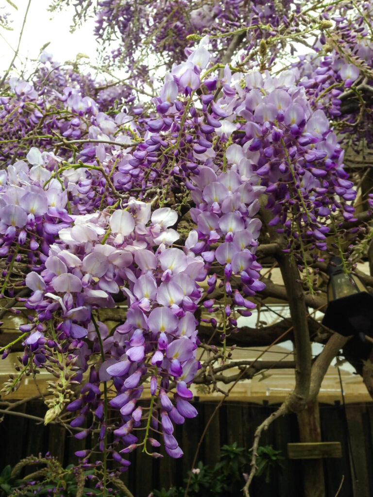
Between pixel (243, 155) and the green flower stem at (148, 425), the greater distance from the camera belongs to pixel (243, 155).
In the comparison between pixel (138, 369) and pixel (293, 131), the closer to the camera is pixel (138, 369).
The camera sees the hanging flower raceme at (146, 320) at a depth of 30.0 inches.
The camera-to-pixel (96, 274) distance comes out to 30.6 inches.
